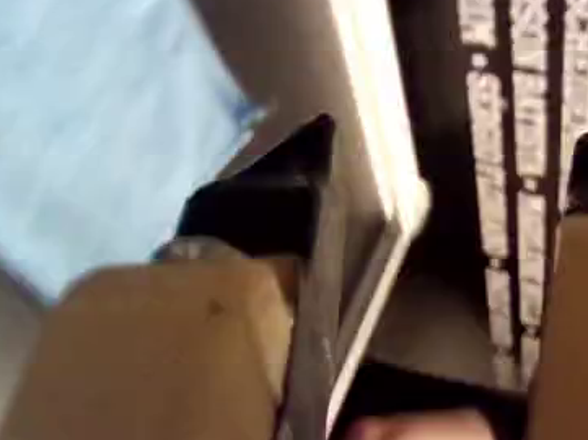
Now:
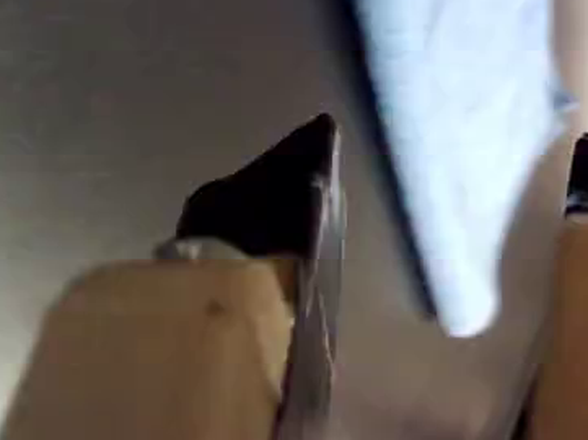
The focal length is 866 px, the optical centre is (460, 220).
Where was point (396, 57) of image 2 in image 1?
out of view
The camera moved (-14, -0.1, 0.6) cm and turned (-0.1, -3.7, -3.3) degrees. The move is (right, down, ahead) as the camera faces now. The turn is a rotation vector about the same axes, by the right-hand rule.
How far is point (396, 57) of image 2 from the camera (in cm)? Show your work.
Match in image 1: out of view, so can't triangulate
Depth ≈ 26.7 cm
